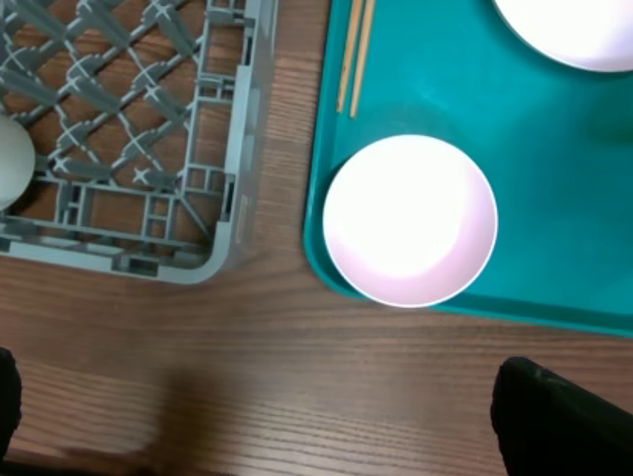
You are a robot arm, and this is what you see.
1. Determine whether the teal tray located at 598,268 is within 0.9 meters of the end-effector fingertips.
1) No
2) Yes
2
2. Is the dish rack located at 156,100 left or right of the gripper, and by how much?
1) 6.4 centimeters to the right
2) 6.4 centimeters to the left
2
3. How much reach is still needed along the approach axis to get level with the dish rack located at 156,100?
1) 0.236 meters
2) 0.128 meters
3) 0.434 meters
1
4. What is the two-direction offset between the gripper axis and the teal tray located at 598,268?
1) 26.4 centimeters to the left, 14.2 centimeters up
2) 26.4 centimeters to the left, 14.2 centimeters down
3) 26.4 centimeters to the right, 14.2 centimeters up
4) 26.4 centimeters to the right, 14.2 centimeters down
4
